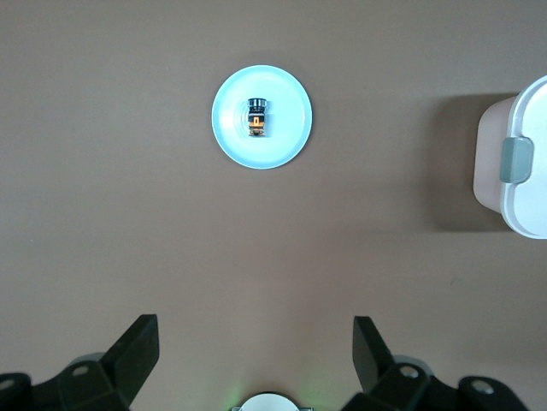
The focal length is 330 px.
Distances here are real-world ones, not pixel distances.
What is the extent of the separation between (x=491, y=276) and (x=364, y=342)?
677 mm

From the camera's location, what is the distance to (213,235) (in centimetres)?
67.6

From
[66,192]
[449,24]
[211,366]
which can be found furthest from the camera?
[211,366]

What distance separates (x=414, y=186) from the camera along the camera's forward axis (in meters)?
0.638

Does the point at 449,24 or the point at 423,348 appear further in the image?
the point at 423,348

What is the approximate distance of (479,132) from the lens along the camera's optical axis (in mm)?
603

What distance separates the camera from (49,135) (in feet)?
2.140

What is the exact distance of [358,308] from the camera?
2.273 ft

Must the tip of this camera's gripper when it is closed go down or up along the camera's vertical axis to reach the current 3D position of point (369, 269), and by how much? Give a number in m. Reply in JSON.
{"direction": "down", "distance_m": 0.060}

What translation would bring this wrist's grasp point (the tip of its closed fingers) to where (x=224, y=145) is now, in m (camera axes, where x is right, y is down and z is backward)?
(-0.087, -0.181, -0.458)

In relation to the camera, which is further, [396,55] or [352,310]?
[352,310]

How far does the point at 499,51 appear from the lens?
1.918ft

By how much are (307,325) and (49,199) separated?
59.9 cm

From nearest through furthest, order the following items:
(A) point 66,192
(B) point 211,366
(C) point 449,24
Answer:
(C) point 449,24 < (A) point 66,192 < (B) point 211,366

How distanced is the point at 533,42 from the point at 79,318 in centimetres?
104.8

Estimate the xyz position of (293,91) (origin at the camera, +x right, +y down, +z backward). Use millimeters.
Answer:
(32, -215, -602)

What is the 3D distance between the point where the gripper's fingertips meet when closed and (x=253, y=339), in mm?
598

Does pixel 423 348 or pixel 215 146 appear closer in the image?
pixel 215 146

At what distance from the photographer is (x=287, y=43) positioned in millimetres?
599

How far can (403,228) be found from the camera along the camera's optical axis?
65.5 centimetres

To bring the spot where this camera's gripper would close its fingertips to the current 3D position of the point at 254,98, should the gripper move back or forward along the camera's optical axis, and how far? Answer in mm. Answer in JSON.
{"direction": "forward", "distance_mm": 423}

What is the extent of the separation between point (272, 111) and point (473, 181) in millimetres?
406

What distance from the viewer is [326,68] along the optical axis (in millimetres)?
604

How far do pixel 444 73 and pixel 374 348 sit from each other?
622 mm

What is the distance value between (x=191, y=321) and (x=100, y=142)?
0.414 meters

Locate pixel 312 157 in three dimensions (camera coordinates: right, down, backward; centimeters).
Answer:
(6.9, -9.8, -63.7)

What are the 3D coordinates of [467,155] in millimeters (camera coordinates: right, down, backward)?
(361, -102, -622)
